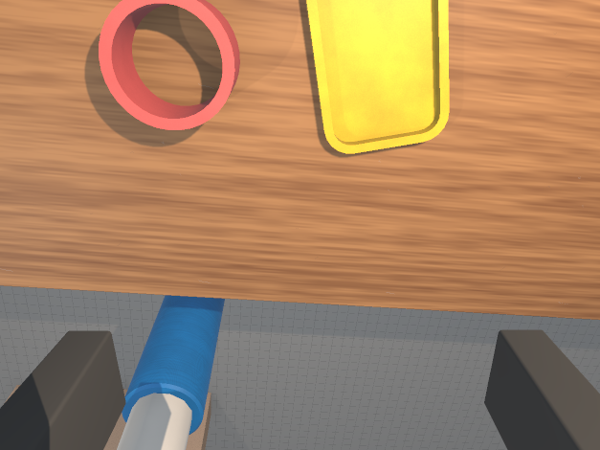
Figure out the depth difference between the surface at column 3, row 359 and the closer tray at column 380, row 68
A) 1100 millimetres B) 2102 millimetres
A
From where this photo was taken, how far away is the surface at column 251, row 46?
A) 756 millimetres B) 351 millimetres C) 3513 millimetres D) 1630 millimetres
B
How far off is the surface at column 388, row 218 from whoever took this picture?
A) 67 millimetres B) 422 millimetres C) 228 millimetres D) 123 millimetres
B
If I'm looking through this camera, how far away is the surface at column 439, row 275?
A) 453 millimetres B) 316 millimetres
A
Tell me the distance from the camera to the surface at column 223, row 354.
A) 773 millimetres B) 1490 millimetres
B
